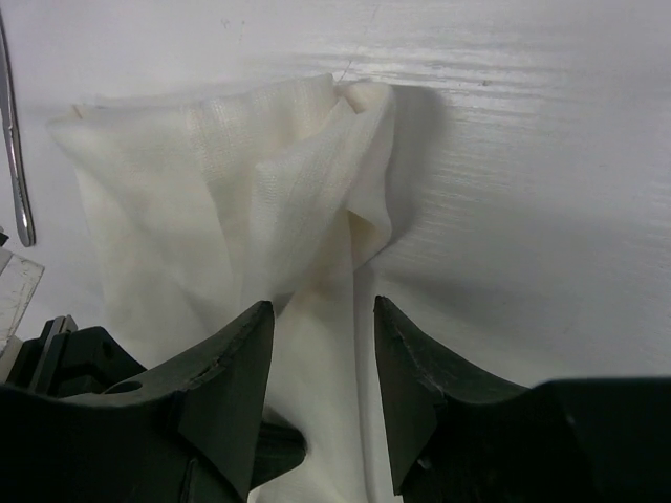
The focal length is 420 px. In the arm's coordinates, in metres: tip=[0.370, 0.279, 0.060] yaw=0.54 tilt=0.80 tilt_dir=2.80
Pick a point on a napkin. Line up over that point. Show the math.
Napkin: at (231, 168)
Going straight down, the gripper lands at: (355, 289)
Error right in the picture ≈ -0.044 m
Error up in the picture ≈ 0.047 m
Picture right, in the arm's axes = (cos(yaw), sin(yaw)) = (cos(0.54), sin(0.54)) = (0.858, 0.514)
Picture up, in the arm's axes = (-sin(yaw), cos(yaw)) = (-0.514, 0.858)
Move = error right · picture right + error up · picture up = -0.044 · (0.858, 0.514) + 0.047 · (-0.514, 0.858) = (-0.062, 0.018) m
New position = tip + move = (0.370, 0.279) + (-0.062, 0.018) = (0.308, 0.297) m
Distance to move = √((-0.062)² + 0.018²) = 0.065 m
Lined up before the move (within 0.02 m)? 0.065 ≥ 0.02, so no
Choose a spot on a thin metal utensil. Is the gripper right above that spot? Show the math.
Thin metal utensil: at (12, 136)
Going straight down, the gripper lands at: (355, 289)
Error right in the picture ≈ -0.277 m
Error up in the picture ≈ 0.061 m
Picture right, in the arm's axes = (cos(yaw), sin(yaw)) = (cos(0.54), sin(0.54)) = (0.858, 0.514)
Picture up, in the arm's axes = (-sin(yaw), cos(yaw)) = (-0.514, 0.858)
Move = error right · picture right + error up · picture up = -0.277 · (0.858, 0.514) + 0.061 · (-0.514, 0.858) = (-0.269, -0.090) m
New position = tip + move = (0.370, 0.279) + (-0.269, -0.090) = (0.101, 0.189) m
Distance to move = √((-0.269)² + (-0.090)²) = 0.284 m
Lined up (within 0.02 m)? 0.284 ≥ 0.02, so no
